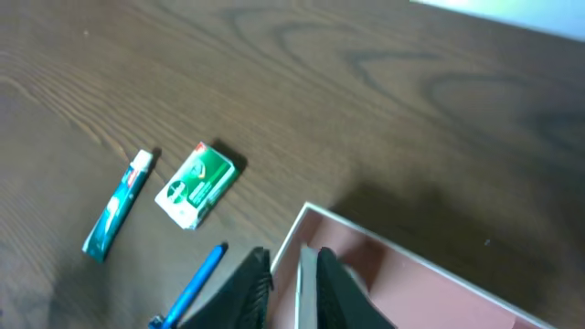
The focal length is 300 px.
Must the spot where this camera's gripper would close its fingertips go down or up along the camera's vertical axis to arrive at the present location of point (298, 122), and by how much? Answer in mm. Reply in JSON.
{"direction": "up", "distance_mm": 83}

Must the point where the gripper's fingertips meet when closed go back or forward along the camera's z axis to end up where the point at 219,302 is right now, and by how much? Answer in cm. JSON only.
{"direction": "back", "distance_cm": 3.0}

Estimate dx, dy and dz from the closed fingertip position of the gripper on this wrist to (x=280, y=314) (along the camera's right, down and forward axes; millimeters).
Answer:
(-10, 119, 205)

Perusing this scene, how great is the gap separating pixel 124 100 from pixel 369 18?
358 millimetres

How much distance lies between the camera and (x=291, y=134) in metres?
0.35

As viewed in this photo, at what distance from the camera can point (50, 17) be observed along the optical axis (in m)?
0.53

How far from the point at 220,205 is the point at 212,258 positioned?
0.198ft

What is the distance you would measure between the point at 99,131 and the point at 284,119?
27.8cm

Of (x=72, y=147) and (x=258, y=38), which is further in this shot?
(x=72, y=147)

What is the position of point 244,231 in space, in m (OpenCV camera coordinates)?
(-0.051, 0.077, 0.332)

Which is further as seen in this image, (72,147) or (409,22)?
(72,147)

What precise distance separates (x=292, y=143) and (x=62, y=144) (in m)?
0.35

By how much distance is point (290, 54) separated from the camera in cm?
38.3

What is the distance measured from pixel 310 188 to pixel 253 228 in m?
0.08

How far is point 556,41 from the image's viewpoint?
30.8 cm

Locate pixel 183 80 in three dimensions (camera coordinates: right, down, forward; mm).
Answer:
(-149, -115, 414)

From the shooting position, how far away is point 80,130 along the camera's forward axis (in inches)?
17.12

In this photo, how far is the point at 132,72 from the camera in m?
0.44

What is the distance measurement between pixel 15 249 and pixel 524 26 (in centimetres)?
68.9

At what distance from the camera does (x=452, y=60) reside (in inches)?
12.96

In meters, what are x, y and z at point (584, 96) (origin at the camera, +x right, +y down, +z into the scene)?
(0.288, -0.065, 0.288)

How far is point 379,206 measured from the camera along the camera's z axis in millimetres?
305

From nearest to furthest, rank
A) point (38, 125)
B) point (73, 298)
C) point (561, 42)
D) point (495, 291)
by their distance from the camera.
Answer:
point (495, 291)
point (561, 42)
point (73, 298)
point (38, 125)

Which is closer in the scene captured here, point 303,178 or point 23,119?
point 303,178

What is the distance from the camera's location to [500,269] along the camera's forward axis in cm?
26.5

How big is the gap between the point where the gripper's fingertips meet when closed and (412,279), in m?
0.23

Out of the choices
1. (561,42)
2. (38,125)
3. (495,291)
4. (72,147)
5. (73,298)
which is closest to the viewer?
(495,291)
